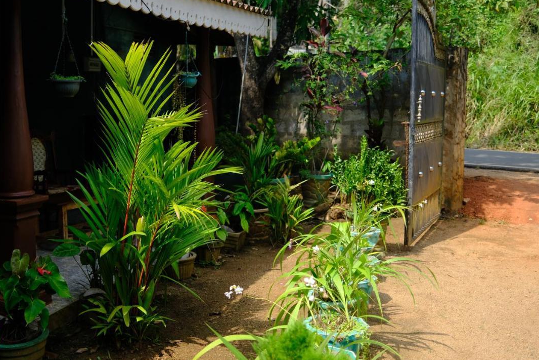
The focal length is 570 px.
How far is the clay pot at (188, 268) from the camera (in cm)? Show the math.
Edge pixels: (188, 252), (183, 281)
True size ≈ 26.4 cm
Size in pixels = √((188 − 183)² + (281 − 252)²) = 29 px
Distance from the camera = focal length × true size ÷ size in pixels = 570 × 26.4 ÷ 29 = 518.9 cm
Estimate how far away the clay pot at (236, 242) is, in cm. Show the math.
Edge pixels: (224, 242), (245, 242)
True size ≈ 22.3 cm
Size in pixels = 245 − 224 = 21 px
Distance from the camera = focal length × true size ÷ size in pixels = 570 × 22.3 ÷ 21 = 605.3 cm
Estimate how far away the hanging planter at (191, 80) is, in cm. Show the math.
Edge pixels: (179, 75), (200, 75)
True size ≈ 23.7 cm
Size in pixels = 200 − 179 = 21 px
Distance from the camera = focal length × true size ÷ size in pixels = 570 × 23.7 ÷ 21 = 643.3 cm
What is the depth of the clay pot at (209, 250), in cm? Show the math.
Edge pixels: (195, 251), (221, 251)
True size ≈ 25.9 cm
Size in pixels = 221 − 195 = 26 px
Distance from the camera = focal length × true size ÷ size in pixels = 570 × 25.9 ÷ 26 = 567.8 cm
